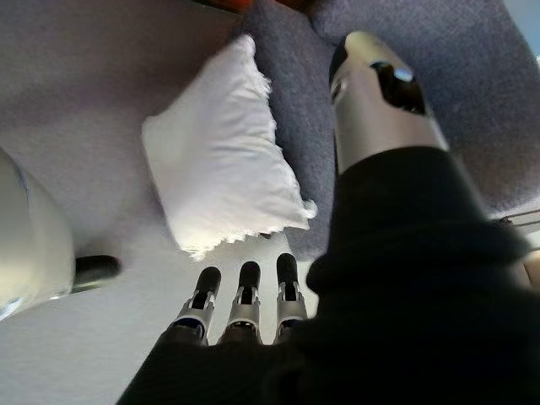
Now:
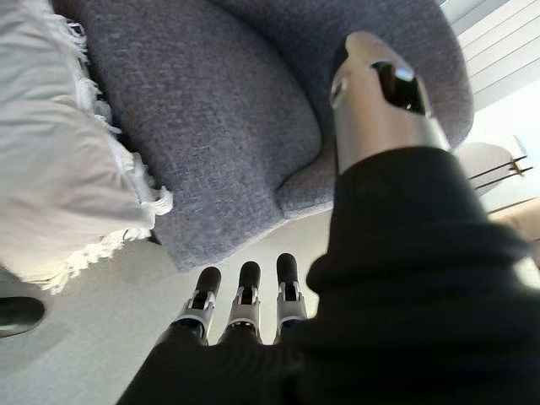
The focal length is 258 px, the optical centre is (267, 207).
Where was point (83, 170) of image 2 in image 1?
[272, 185]
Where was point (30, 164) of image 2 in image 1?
[241, 177]
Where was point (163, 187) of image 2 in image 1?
[311, 201]
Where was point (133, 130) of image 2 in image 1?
[294, 157]
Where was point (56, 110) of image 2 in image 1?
[260, 144]
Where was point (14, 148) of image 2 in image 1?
[232, 165]
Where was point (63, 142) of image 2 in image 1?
[263, 165]
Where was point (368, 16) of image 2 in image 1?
[469, 64]
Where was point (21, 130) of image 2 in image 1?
[238, 154]
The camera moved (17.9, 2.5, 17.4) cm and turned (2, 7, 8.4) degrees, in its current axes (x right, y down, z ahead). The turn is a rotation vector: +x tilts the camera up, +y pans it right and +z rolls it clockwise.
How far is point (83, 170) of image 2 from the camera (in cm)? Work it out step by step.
Same point in image 1: (272, 185)
Lens distortion: small
With the camera's turn undone = (272, 185) rotated by (-2, -7, -8.4) degrees = (238, 196)
Shift in x = 238 - 83 = 155 px
Pixels from centre = 238 - 267 = -29 px
Depth = (focal length * move right - pixels from centre * move ahead) / shift = (258 * 17.9 - (-29) * 17.4) / 155 = (4618.2 - (-504.6)) / 155 = 5122.8 / 155 = 33.1 cm
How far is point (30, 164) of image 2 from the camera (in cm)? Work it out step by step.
Same point in image 1: (241, 177)
Lens distortion: small
With the camera's turn undone = (241, 177) rotated by (-2, -7, -8.4) degrees = (205, 192)
Shift in x = 205 - 30 = 175 px
Pixels from centre = 205 - 267 = -62 px
Depth = (focal length * move right - pixels from centre * move ahead) / shift = (258 * 17.9 - (-62) * 17.4) / 175 = (4618.2 - (-1078.8)) / 175 = 5697 / 175 = 32.6 cm
